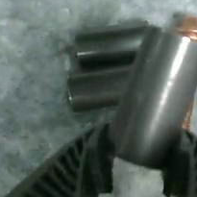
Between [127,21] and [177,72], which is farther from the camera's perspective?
[127,21]

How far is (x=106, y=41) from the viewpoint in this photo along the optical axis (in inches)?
7.53

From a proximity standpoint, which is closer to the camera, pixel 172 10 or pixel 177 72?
pixel 177 72

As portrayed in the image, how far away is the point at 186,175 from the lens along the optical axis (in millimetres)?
114

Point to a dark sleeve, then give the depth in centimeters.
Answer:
(160, 82), 11.8 centimeters

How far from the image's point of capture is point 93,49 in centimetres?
19.2

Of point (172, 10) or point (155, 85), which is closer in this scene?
point (155, 85)

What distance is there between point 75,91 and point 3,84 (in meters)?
0.038

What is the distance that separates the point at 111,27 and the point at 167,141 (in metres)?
0.087

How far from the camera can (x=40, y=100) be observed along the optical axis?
0.200 meters

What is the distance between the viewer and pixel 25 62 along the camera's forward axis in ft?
0.679

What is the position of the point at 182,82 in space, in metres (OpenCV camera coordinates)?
(0.023, -0.004, 0.118)

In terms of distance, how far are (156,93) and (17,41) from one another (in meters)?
0.110

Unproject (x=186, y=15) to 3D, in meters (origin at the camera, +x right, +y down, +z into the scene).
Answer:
(0.043, -0.040, 0.207)

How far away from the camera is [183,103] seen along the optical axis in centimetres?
12.0

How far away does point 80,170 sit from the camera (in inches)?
4.25

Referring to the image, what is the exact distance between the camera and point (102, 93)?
0.185 m
